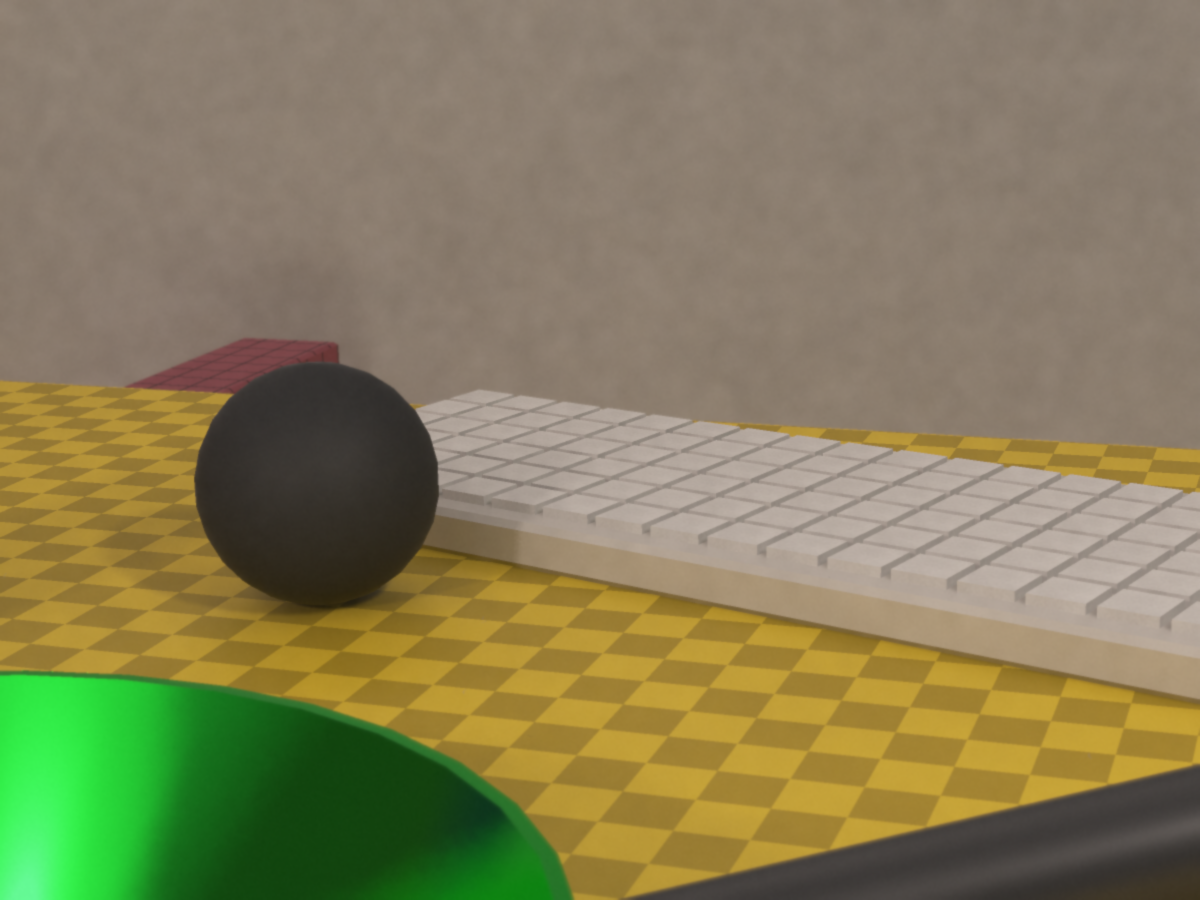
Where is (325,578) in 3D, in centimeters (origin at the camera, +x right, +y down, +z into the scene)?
(-7.3, 3.4, 57.7)

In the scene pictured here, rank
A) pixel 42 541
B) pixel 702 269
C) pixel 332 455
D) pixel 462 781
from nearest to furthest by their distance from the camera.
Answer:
pixel 462 781 → pixel 332 455 → pixel 42 541 → pixel 702 269

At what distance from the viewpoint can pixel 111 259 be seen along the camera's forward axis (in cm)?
267.8

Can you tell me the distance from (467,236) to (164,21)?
1.455 ft

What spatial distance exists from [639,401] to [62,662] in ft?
7.200

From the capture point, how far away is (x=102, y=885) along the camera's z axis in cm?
40.5

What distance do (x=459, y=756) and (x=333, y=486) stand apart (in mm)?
102

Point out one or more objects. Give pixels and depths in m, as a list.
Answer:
- ball (316, 483): 0.566 m

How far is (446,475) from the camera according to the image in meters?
0.668

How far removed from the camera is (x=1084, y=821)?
314 millimetres

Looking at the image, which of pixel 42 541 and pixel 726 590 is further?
pixel 42 541

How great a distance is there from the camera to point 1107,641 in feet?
1.715

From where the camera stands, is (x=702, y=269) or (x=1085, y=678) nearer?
(x=1085, y=678)

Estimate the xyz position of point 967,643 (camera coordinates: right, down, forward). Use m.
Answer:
(0.092, 0.048, 0.546)

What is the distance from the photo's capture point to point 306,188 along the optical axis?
8.742 feet

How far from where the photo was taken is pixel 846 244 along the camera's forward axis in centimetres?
270.4

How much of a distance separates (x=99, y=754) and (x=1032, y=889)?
18.8 centimetres

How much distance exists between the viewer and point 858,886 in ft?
1.022
